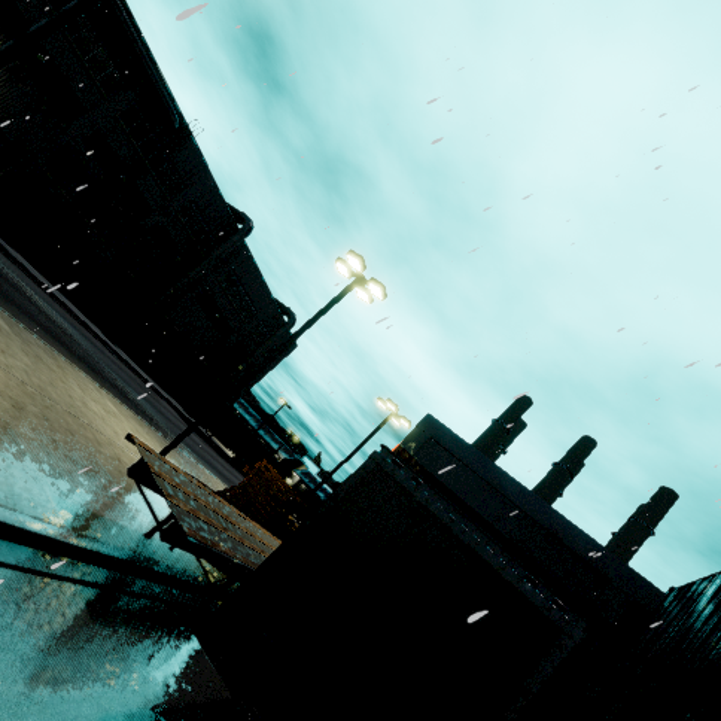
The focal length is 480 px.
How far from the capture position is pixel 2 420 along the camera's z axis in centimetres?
737

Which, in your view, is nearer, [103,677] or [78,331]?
[103,677]

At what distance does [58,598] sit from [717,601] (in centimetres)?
1078

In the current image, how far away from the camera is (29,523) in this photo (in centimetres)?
558

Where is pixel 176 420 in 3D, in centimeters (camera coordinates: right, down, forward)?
(-1451, 481, 3586)

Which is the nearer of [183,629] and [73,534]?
[73,534]

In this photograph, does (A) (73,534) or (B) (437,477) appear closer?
(A) (73,534)

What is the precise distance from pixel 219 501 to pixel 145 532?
5.13 ft

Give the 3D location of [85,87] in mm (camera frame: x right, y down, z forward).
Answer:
(-17252, -16922, 29129)

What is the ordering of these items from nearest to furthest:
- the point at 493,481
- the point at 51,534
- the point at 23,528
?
the point at 23,528
the point at 51,534
the point at 493,481

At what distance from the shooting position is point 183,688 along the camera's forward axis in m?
6.30

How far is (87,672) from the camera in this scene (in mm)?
4838

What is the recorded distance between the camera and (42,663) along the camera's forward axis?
172 inches

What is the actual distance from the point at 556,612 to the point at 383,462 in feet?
7.04

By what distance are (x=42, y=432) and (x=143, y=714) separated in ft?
18.4

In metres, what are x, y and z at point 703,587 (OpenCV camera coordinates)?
(6.96, 4.70, 10.22)

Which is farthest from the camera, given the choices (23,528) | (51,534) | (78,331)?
(78,331)

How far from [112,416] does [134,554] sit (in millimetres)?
8764

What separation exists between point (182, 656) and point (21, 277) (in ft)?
83.5

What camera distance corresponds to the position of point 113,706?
15.7 ft

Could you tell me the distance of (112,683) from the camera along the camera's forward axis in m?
5.07

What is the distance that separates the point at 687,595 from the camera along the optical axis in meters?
11.0

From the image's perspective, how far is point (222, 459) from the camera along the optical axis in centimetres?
4484
